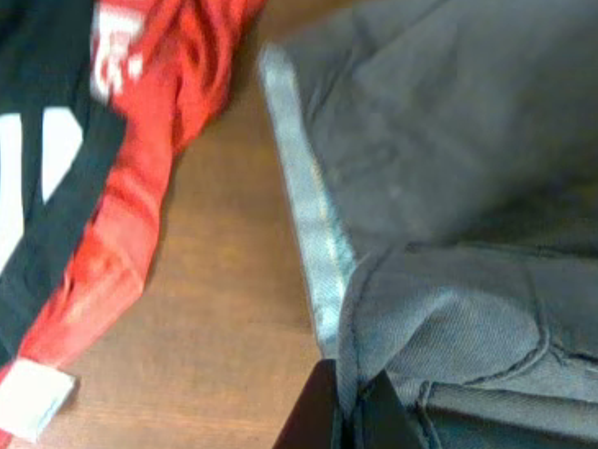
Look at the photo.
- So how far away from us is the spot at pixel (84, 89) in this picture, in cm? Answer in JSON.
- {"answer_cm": 30.4}
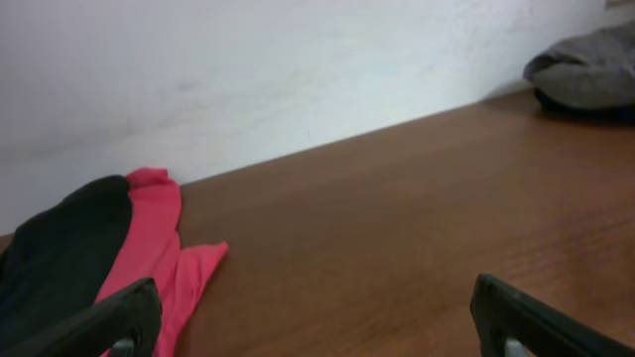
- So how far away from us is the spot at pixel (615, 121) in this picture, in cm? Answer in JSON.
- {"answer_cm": 51.3}
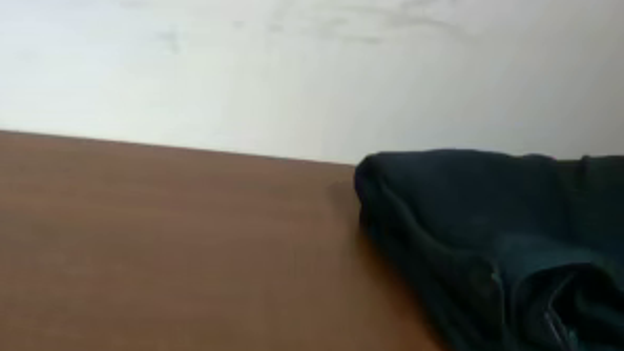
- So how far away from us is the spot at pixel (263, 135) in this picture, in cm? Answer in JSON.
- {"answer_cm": 62.4}
